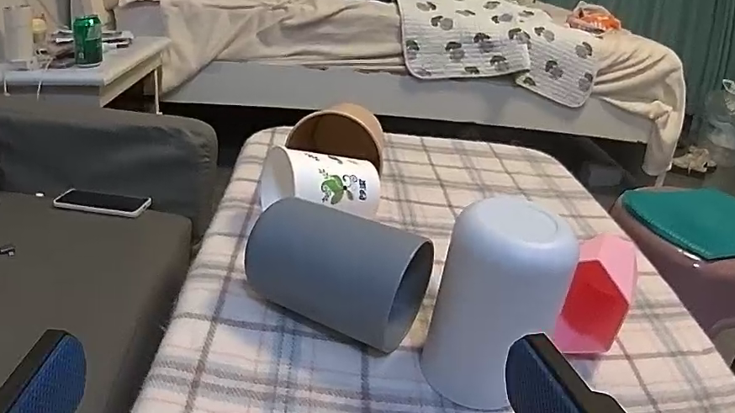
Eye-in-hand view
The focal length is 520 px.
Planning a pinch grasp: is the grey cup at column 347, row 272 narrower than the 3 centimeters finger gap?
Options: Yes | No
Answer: No
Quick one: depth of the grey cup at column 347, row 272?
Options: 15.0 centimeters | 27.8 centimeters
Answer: 27.8 centimeters
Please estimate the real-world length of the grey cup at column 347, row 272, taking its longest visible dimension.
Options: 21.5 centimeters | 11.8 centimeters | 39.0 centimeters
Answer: 11.8 centimeters
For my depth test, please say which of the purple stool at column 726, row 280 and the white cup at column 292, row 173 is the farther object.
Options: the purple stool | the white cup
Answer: the purple stool
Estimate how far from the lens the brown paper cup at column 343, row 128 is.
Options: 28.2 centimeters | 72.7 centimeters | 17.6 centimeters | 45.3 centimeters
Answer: 45.3 centimeters
